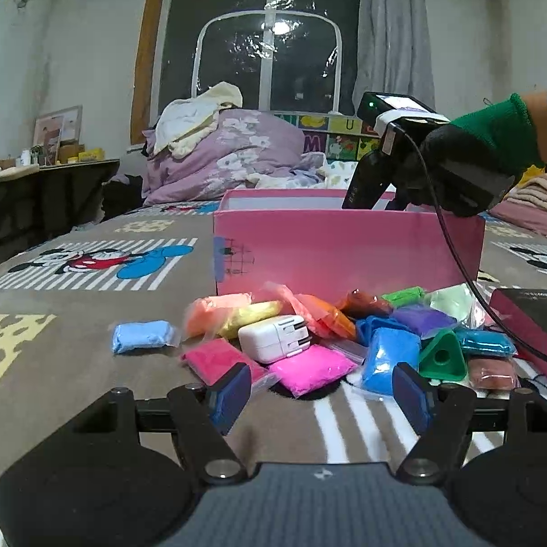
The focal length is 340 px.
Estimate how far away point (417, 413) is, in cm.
10.8
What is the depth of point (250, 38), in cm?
142.0
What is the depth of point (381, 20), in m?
1.398
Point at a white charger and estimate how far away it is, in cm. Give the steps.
Position in the image: (271, 340)
Opposite edges: (241, 349), (306, 329)
Apparent size = sqrt((306 - 241)^2 + (349 - 329)^2) = 68 px
Real size: about 5.1 cm
Depth = focal length * real size / apparent size = 340 * 5.1 / 68 = 25.5 cm
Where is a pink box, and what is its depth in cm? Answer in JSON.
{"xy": [296, 239], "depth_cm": 28.6}
